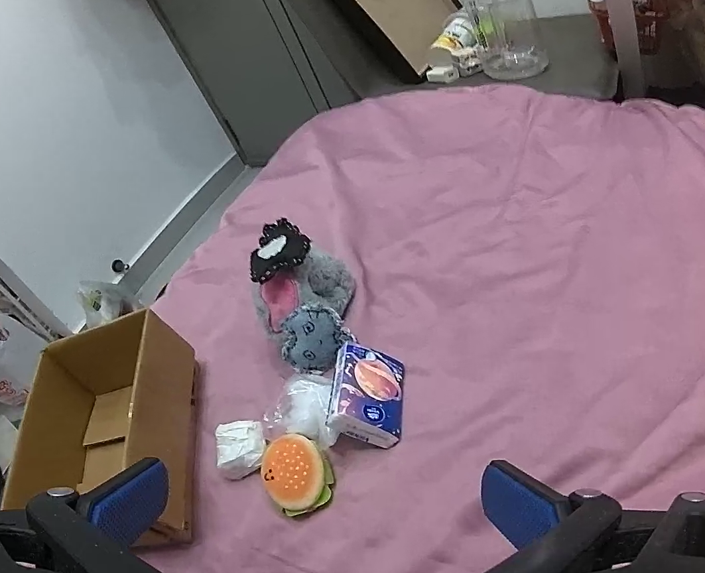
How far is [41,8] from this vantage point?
106.0 centimetres

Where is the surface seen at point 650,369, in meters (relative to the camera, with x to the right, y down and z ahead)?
(0.210, 0.052, 0.299)

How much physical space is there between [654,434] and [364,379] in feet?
0.680

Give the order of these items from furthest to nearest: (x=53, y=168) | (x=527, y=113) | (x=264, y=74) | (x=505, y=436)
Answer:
(x=264, y=74) → (x=53, y=168) → (x=527, y=113) → (x=505, y=436)

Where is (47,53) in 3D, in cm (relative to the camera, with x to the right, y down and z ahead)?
(-85.8, -70.7, 112.1)

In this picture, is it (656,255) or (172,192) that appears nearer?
(656,255)

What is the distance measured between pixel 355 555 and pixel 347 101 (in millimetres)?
1327

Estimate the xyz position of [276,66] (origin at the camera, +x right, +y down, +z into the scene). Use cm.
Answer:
(-22.1, -67.9, 140.4)

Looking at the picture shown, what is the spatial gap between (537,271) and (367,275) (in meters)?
0.163

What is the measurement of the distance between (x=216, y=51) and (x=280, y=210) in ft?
3.701

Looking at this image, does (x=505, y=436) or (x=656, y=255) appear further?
(x=656, y=255)

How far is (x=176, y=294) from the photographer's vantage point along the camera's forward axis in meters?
0.588

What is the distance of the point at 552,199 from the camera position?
1.507ft

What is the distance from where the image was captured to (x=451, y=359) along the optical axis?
37.5cm

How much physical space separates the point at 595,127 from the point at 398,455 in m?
0.437

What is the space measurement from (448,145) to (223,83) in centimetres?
123.3

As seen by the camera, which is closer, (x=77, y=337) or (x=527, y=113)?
(x=77, y=337)

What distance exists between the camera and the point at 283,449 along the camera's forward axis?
349 millimetres

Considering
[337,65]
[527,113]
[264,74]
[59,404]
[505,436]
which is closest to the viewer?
[505,436]

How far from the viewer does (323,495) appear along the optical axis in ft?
1.085

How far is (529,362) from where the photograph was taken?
1.129 feet

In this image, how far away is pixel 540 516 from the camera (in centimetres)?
9.1

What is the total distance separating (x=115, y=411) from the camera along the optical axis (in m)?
0.465
